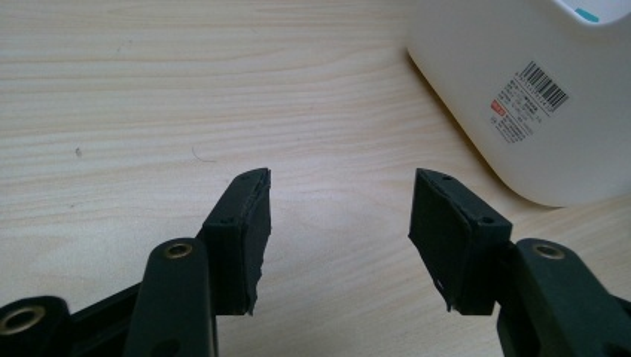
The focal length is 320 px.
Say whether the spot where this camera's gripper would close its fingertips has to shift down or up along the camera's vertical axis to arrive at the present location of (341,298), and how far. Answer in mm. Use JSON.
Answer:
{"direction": "down", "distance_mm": 44}

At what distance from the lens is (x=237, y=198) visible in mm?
84

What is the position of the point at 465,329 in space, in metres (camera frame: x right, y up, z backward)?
(0.065, -0.065, -0.138)

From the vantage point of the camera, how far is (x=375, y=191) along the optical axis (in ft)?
0.56

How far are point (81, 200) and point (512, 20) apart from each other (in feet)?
0.69

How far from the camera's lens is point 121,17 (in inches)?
8.23

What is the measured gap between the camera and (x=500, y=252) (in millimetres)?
73

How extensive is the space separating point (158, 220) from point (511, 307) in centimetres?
13.0

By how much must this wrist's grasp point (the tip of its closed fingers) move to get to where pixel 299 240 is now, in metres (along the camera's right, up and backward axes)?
(-0.017, -0.022, -0.034)

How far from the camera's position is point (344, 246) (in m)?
0.15

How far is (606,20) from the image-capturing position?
0.12m

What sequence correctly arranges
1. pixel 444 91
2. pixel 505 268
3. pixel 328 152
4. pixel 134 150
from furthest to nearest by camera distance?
pixel 444 91 → pixel 328 152 → pixel 134 150 → pixel 505 268

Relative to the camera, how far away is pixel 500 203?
0.596 feet

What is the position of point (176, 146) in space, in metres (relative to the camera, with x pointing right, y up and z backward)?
(-0.069, 0.016, -0.161)

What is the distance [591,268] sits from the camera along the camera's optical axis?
0.555 feet

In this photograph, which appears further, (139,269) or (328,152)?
(328,152)

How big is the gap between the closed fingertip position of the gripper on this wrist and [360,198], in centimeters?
5.4

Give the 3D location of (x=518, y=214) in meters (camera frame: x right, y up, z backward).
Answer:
(0.115, -0.021, -0.179)

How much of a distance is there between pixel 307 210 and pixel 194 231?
52mm

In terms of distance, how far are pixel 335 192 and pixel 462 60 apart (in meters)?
0.11

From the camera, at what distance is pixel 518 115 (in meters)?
0.16

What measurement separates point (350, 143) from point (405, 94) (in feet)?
0.22

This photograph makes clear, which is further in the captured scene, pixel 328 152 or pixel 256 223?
pixel 328 152

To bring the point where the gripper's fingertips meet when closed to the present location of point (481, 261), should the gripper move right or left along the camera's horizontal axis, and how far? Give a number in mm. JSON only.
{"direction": "right", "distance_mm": 28}

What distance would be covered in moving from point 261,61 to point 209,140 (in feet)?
0.24

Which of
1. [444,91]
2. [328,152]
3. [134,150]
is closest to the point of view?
[134,150]

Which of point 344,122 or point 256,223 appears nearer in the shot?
point 256,223
